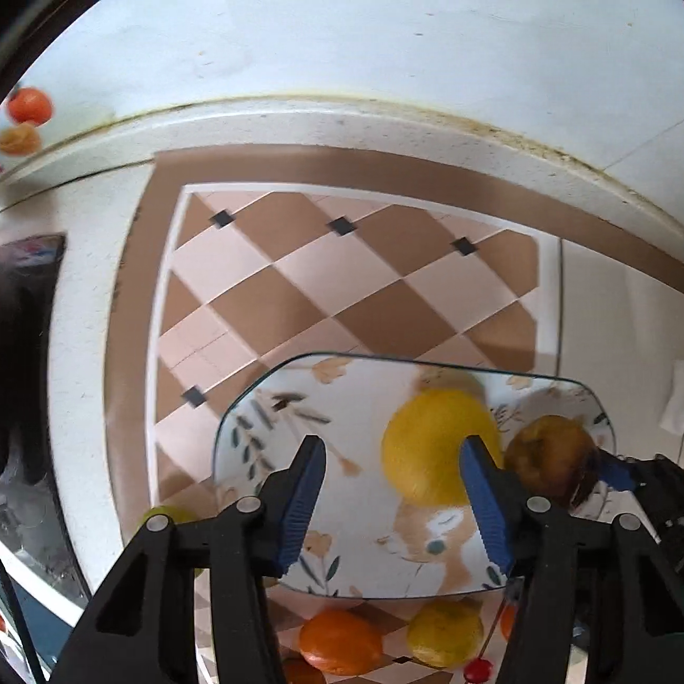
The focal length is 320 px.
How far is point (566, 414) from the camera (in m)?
0.203
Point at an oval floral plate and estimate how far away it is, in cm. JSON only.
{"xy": [371, 544], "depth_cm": 18.9}
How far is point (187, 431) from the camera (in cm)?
17.9
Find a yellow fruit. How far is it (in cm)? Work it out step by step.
Location: (427, 431)
Edges: (399, 492), (480, 403)
Size in pixels = √((480 − 399)² + (492 − 403)²) = 120 px
Actual size ≈ 6.3 cm
Depth = focal length × actual size / size in pixels = 320 × 6.3 / 120 = 16.8 cm
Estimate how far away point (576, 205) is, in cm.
21.8
